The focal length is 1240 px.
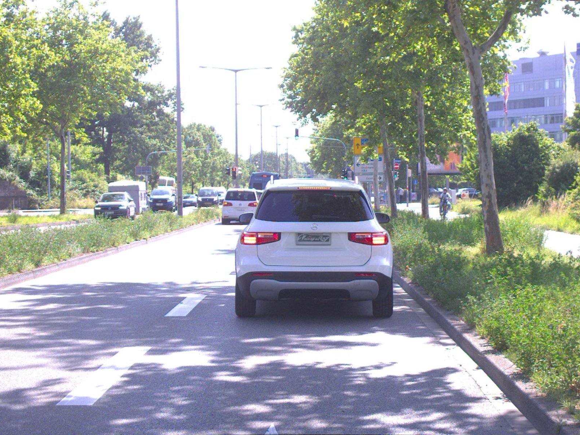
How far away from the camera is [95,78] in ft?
227

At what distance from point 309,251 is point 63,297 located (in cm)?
521

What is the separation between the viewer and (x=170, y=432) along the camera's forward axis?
7.80 metres

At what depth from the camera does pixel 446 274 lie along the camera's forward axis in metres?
16.9

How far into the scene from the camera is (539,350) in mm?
9040

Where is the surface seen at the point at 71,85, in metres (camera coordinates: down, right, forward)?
(-7.22, -11.99, 68.25)

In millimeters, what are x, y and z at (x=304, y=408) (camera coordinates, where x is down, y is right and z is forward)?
(1320, 99, 8646)

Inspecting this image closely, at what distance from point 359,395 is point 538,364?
4.35 feet

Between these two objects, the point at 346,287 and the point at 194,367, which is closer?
the point at 194,367

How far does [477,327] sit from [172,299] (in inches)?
236

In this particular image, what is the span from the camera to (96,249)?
26.3 m

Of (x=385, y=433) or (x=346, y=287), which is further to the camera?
(x=346, y=287)

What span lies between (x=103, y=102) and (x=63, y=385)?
208 feet

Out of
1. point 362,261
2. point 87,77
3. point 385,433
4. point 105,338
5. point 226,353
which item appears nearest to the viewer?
point 385,433

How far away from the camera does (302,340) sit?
12.5m

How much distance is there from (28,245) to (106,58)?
49.0m

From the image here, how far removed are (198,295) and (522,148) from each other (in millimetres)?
54116

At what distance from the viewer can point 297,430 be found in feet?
26.0

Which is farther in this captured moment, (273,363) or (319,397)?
(273,363)

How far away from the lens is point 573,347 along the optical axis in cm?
838

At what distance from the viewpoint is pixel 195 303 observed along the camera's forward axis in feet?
53.5

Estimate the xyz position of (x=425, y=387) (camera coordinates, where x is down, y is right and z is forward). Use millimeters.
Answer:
(1310, 1049, 9618)

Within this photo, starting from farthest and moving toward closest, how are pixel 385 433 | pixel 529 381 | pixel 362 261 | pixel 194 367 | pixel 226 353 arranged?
pixel 362 261 > pixel 226 353 > pixel 194 367 > pixel 529 381 > pixel 385 433
